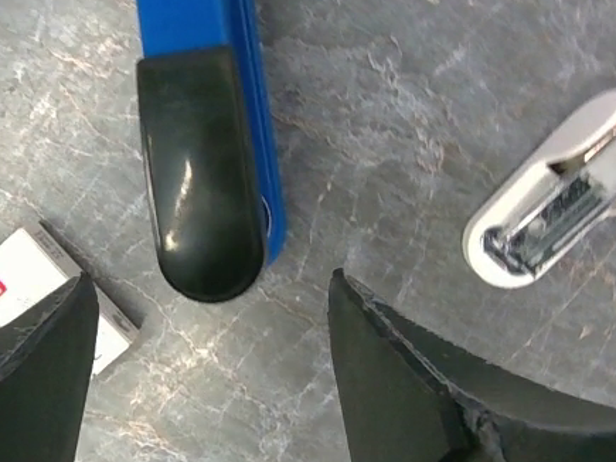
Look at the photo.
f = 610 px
> Let me know the depth of the spot at pixel (584, 389). Tell me briefly.
Looks like 22.5cm.
> What's the additional depth of the spot at pixel (121, 396) compared with the spot at pixel (242, 63)? Tell me briefly.
Estimated 5.6cm.
> Which of these is closer to the viewer: the spot at pixel (452, 71) or the spot at pixel (51, 356)? Tell me briefly.
Going with the spot at pixel (51, 356).
